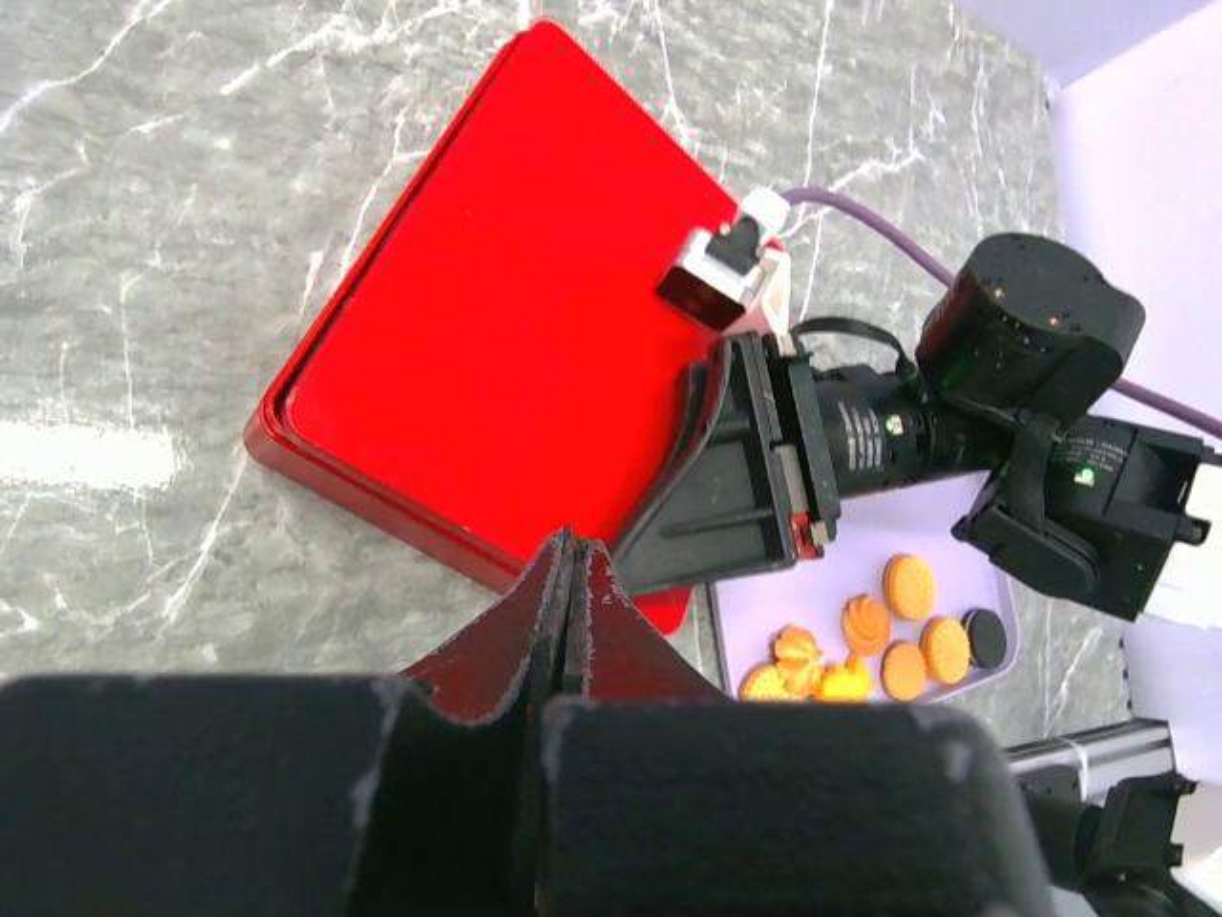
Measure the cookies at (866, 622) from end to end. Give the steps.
Actual size ≈ 4.1 cm
Endpoints: (866, 595), (866, 656)
Size in pixels = 656 - 595 = 61 px
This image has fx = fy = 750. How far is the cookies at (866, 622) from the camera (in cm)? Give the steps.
Depth = focal length * actual size / size in pixels = 750 * 4.1 / 61 = 50.4 cm
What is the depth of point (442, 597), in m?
0.371
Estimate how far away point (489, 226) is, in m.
0.334
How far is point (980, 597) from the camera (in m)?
0.604
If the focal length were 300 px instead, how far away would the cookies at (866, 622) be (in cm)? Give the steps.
Depth = focal length * actual size / size in pixels = 300 * 4.1 / 61 = 20.2 cm
